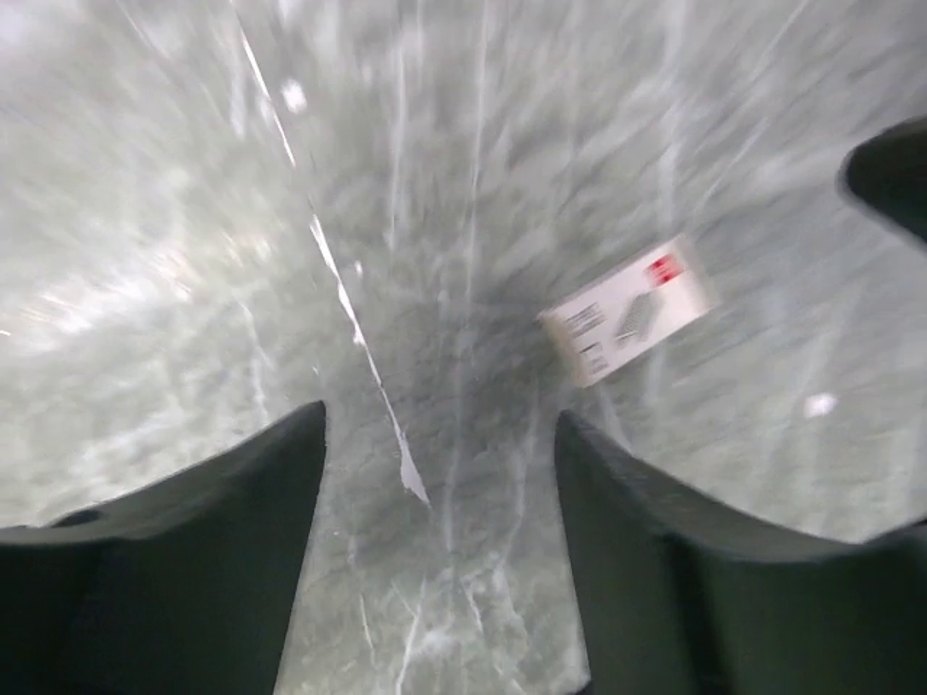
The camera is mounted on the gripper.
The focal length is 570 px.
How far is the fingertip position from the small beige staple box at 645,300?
~3.8 inches
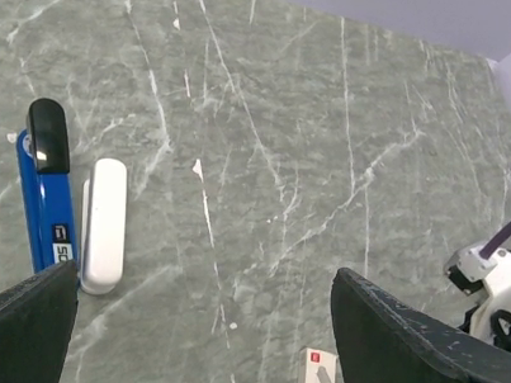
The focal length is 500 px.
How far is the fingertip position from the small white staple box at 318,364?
~13.2 inches
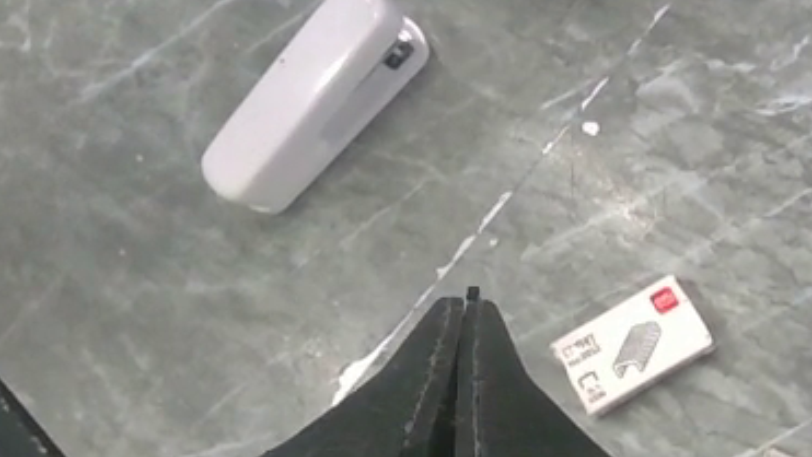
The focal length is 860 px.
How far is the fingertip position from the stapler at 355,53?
~8.1 inches
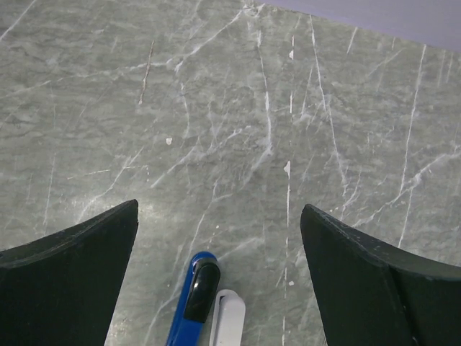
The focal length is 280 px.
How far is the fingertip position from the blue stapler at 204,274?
~7.1 inches
